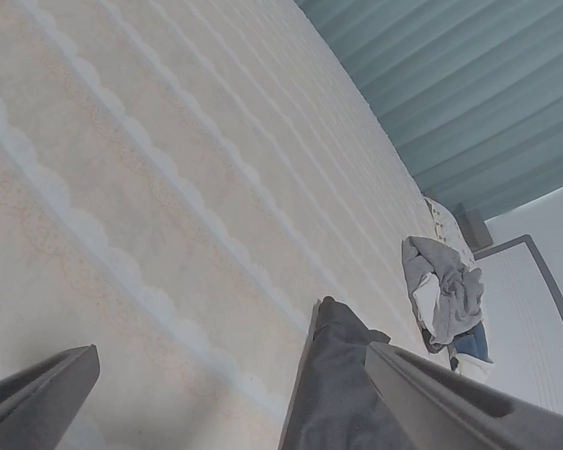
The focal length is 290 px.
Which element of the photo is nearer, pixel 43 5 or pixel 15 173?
pixel 15 173

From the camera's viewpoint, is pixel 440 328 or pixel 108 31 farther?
pixel 440 328

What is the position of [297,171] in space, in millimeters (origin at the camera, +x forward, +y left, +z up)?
(349, -20, 64)

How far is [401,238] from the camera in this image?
679 millimetres

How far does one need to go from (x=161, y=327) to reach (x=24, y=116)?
14.1 cm

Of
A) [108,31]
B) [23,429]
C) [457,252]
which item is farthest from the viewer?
[457,252]

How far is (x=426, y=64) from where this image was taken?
52.43 inches

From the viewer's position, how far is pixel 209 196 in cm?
21.3

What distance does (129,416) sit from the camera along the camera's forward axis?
0.369 feet

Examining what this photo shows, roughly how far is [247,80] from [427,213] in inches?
47.93

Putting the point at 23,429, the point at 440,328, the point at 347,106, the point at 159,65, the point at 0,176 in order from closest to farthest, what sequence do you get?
the point at 23,429 < the point at 0,176 < the point at 159,65 < the point at 440,328 < the point at 347,106

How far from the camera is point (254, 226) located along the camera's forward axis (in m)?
0.246

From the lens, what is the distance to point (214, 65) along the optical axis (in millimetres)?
292

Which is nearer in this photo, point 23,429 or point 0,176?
point 23,429

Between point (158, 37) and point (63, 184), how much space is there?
0.196 meters

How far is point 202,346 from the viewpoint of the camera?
0.532ft

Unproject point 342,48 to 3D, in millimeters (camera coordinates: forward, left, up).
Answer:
(1395, -353, 926)

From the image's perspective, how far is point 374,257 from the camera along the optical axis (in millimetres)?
466

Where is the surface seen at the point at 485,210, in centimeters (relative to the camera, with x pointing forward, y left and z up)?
(166.4, -128.0, 7.4)

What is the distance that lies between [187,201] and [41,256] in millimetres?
105

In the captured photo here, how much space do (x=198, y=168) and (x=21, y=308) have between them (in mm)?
155

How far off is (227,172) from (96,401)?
0.630 ft

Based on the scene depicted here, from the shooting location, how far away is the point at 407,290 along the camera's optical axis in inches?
22.25
